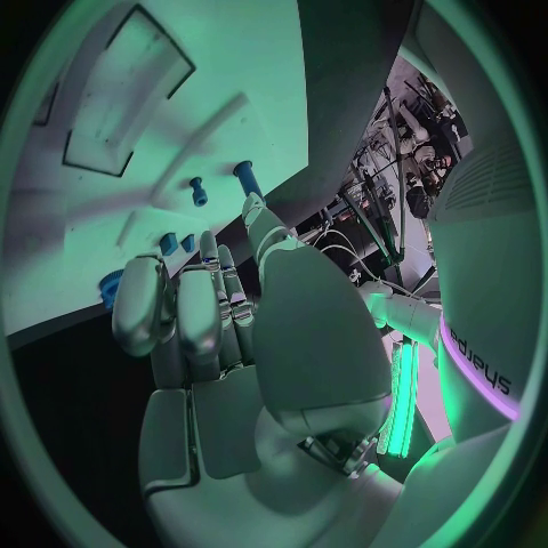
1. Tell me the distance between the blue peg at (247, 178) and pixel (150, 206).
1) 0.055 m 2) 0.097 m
2)
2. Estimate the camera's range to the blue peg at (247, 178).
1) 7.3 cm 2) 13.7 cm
2)
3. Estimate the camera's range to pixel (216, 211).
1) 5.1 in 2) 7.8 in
2)
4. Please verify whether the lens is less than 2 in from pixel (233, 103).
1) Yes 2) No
2)
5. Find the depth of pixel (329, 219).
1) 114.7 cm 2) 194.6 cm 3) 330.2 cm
1)
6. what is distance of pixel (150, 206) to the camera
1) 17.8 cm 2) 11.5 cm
2)
